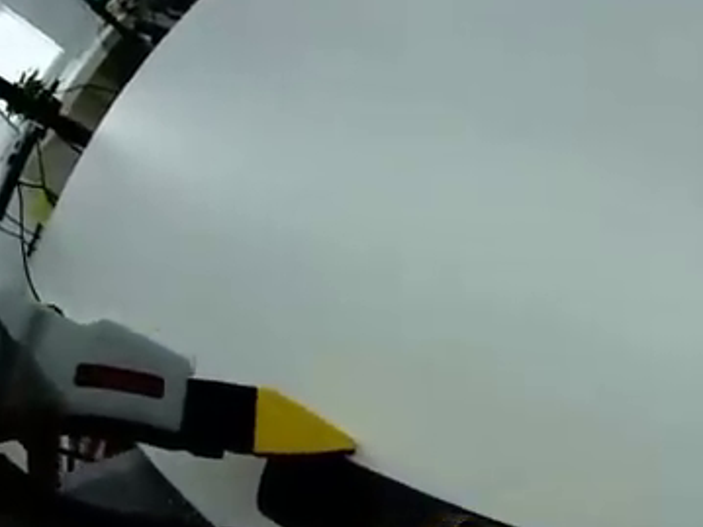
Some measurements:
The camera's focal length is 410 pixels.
**Question:** Guess how far the point at (x=551, y=126) is from the lens. In cm, please. Round it.
**Answer:** 16 centimeters.

**Question:** what is distance of the point at (x=224, y=49) to the camera
In cm, please. Round it.
**Answer:** 39 centimeters.

**Question:** I'm trying to figure out if the point at (x=655, y=198) or the point at (x=120, y=138) is closer to the camera. Which?
**Answer:** The point at (x=655, y=198).

**Question:** If you measured from the camera, would the point at (x=192, y=104) or the point at (x=104, y=406) be closer?
**Answer:** The point at (x=104, y=406).

